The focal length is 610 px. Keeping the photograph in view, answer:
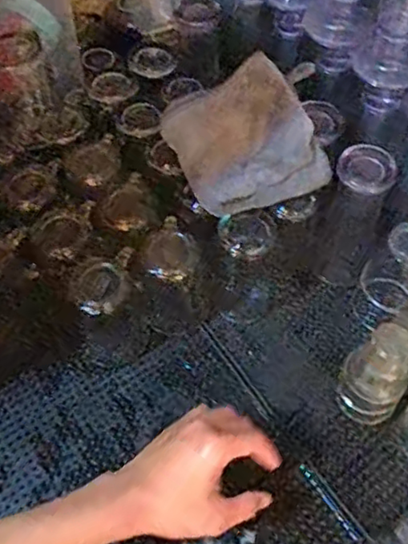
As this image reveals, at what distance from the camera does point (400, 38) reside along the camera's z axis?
1.890 ft

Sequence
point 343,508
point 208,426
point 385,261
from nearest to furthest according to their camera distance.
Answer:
point 208,426, point 343,508, point 385,261

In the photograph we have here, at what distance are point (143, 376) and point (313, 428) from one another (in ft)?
0.635

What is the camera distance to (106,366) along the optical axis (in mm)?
699

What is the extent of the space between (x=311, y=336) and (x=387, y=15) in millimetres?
353

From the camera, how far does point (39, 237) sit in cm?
68.5

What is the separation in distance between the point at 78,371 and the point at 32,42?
1.217 ft

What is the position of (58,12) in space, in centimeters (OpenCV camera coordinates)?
(-19.7, -35.4, 81.8)

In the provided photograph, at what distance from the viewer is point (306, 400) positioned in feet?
2.204

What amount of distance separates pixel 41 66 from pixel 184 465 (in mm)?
472

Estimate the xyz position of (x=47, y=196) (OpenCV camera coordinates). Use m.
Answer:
(-0.176, -0.087, 0.703)

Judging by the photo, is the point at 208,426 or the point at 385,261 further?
the point at 385,261

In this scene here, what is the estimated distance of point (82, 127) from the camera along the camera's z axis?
2.439 feet

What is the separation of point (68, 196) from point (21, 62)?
0.160 meters

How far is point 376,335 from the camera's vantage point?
22.36 inches

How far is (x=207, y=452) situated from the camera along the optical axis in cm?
50.5

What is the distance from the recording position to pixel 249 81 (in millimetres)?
654

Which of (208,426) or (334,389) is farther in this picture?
(334,389)

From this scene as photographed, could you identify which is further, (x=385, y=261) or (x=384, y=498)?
(x=385, y=261)

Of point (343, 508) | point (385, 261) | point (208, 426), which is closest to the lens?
point (208, 426)

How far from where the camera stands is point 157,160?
69.9 cm

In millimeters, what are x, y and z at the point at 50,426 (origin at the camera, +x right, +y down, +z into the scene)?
(-159, 159, 672)

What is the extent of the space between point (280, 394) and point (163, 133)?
31.9cm
